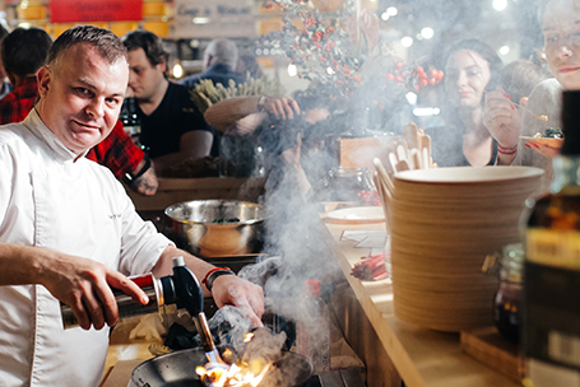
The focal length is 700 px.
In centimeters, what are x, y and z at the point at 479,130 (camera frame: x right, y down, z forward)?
(89, -30, 338)

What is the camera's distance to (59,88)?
77.6 inches

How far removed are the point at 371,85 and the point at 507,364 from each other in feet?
6.51

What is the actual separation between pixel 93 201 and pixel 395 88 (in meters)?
1.26

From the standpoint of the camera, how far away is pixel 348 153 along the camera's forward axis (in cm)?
250

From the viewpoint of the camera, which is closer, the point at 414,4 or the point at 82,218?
the point at 82,218

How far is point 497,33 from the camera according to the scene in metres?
9.45

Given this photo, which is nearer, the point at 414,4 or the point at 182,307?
the point at 182,307

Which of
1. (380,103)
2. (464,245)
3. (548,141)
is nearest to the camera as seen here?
(464,245)

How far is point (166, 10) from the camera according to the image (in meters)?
8.87

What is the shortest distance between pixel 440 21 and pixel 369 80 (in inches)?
224

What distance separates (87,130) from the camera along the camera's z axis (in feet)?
6.55

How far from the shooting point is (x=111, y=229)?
7.16ft

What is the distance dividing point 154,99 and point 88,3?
554 cm

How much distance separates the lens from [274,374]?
1.65m

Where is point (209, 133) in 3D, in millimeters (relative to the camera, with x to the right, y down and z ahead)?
(-479, -360, 4140)

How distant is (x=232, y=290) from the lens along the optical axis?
194 cm

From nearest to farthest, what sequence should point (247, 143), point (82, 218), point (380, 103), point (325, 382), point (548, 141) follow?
point (548, 141) < point (325, 382) < point (82, 218) < point (380, 103) < point (247, 143)

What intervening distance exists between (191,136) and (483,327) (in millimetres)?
3162

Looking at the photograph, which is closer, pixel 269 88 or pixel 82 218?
pixel 82 218

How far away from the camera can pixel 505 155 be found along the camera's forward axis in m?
2.37

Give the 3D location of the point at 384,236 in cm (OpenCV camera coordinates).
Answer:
(24, 11, 185)

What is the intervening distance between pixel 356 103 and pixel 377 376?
1176 mm
